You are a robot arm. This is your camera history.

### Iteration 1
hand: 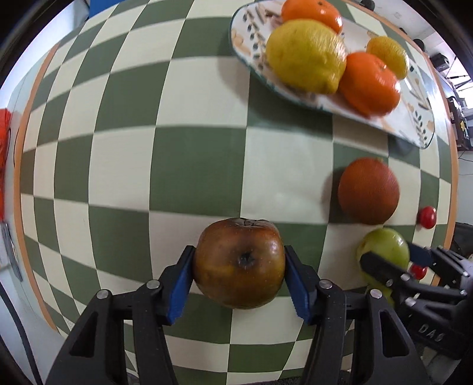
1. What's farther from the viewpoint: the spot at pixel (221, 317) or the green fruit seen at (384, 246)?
The spot at pixel (221, 317)
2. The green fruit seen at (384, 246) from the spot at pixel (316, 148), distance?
About 10.4 centimeters
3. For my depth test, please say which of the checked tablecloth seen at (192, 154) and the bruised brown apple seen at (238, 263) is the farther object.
The checked tablecloth

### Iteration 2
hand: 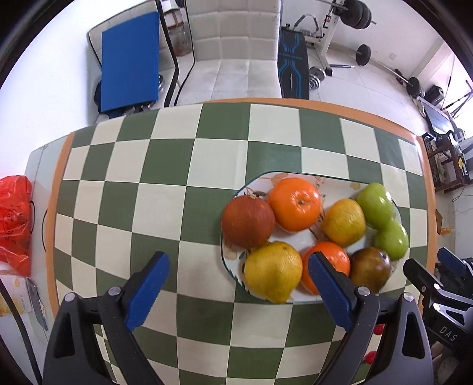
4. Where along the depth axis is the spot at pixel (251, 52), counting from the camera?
About 62.6 centimeters
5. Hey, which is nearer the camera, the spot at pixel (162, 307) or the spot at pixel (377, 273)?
The spot at pixel (377, 273)
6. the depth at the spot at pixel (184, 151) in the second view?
About 25.2 centimeters
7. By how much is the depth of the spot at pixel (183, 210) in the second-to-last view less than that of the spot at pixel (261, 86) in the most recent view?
48.0 centimeters
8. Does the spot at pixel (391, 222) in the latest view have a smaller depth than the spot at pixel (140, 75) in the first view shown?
No
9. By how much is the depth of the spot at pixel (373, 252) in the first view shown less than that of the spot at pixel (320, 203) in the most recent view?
7.1 centimeters
